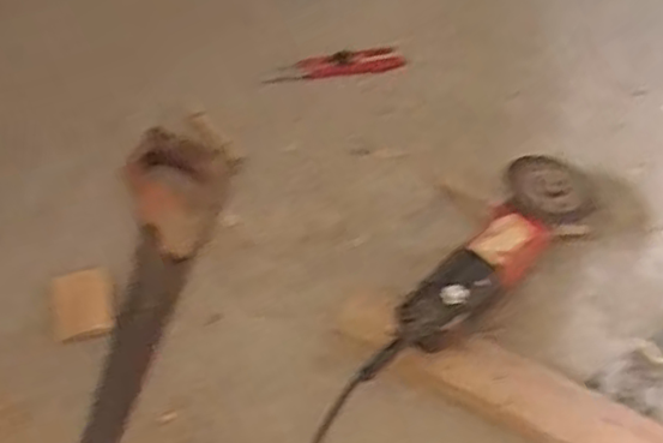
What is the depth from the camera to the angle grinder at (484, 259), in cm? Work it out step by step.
Edge pixels: (545, 154), (368, 379)
Actual span across the view: about 28.9 cm
Span in the image = sqrt((545 - 368)^2 + (379 - 154)^2) = 286 px
Focal length: about 760 px
Depth = focal length * actual span / span in the image = 760 * 28.9 / 286 = 76.8 cm
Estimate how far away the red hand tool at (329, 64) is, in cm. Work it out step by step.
Edge pixels: (270, 77), (406, 64)
Actual span across the view: about 17.6 cm
Span in the image = sqrt((406 - 270)^2 + (77 - 64)^2) = 137 px
Depth = focal length * actual span / span in the image = 760 * 17.6 / 137 = 97.6 cm
